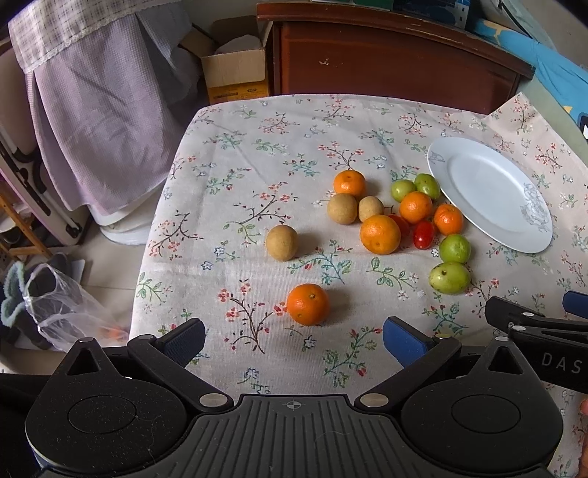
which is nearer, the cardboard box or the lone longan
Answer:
The lone longan
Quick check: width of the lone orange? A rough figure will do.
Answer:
Around 3 centimetres
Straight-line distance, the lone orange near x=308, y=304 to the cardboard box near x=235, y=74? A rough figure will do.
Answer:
Around 48 centimetres
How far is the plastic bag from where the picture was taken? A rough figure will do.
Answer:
Around 39 centimetres
